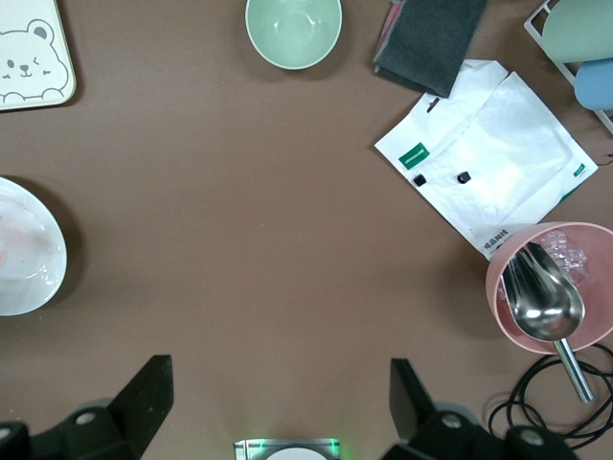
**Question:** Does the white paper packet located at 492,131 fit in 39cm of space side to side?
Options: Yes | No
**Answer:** Yes

